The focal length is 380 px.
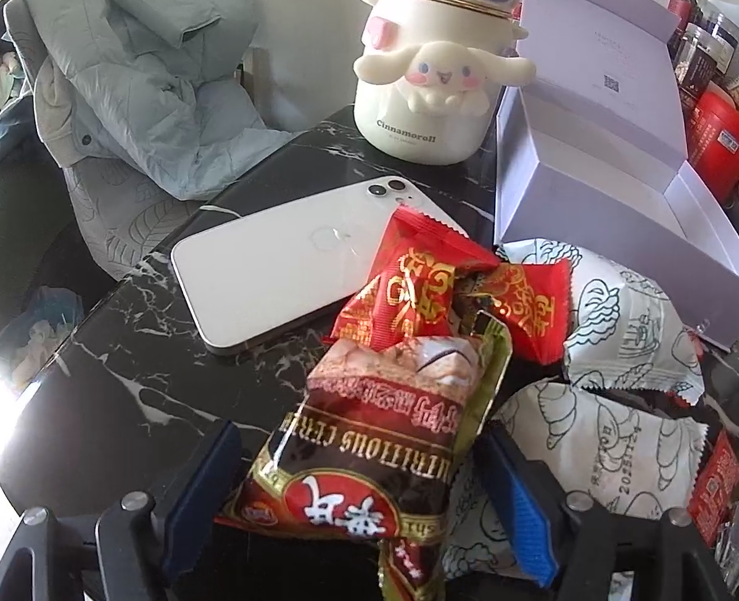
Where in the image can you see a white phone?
(279,258)

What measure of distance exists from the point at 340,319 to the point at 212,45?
0.74 m

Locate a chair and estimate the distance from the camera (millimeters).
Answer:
(118, 215), 531 millimeters

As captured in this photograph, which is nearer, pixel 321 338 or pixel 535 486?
pixel 535 486

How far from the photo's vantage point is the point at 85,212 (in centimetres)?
50.7

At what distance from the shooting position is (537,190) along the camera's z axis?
0.18 meters

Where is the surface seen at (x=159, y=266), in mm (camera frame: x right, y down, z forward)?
(-106, -18, 171)

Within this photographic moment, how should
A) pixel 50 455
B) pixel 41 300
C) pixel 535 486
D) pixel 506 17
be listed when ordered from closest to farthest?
pixel 535 486 < pixel 50 455 < pixel 506 17 < pixel 41 300

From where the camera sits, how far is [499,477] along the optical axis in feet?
0.29

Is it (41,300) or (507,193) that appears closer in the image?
(507,193)

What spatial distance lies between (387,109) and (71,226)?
855mm

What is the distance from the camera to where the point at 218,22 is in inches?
21.28

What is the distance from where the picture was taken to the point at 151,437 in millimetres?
120

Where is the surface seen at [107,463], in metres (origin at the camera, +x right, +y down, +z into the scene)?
(-0.100, 0.061, 0.109)

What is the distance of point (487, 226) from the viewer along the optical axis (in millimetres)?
225

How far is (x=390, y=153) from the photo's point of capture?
0.817 ft

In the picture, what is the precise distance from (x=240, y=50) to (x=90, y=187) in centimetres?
43.5

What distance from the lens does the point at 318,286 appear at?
0.17 meters

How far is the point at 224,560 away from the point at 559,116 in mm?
437

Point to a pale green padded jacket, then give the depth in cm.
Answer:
[137,67], 44.8 cm

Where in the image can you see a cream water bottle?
[427,67]

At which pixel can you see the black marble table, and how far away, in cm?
(143, 369), 13.6 cm
